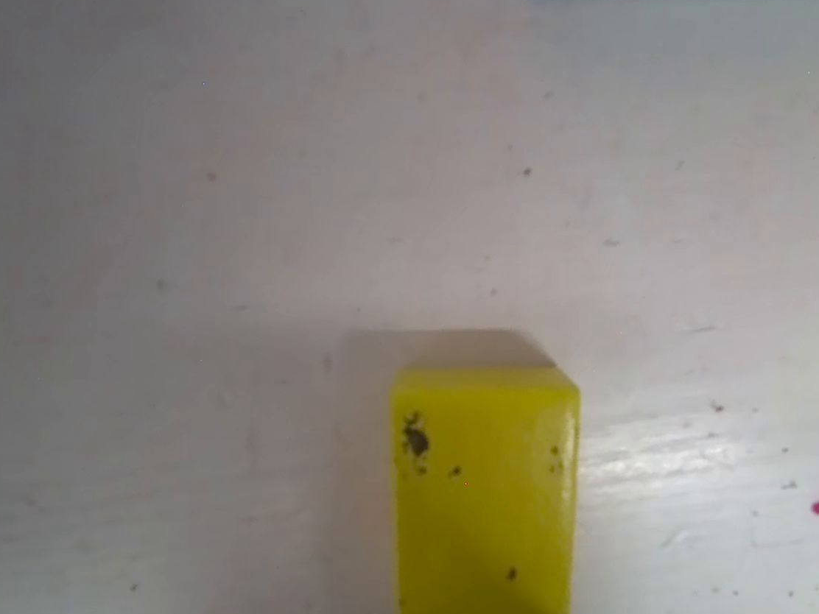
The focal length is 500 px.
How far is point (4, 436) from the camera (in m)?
0.082
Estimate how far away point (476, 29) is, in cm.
7.2
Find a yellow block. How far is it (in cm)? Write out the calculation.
Location: (482, 428)
Edges: (399, 593), (569, 593)
Size in the image = 569 - 399 = 170 px
Real size ≈ 2.6 cm
Depth = focal length × real size / size in the image = 500 × 2.6 / 170 = 7.6 cm
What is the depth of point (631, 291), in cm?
8.0
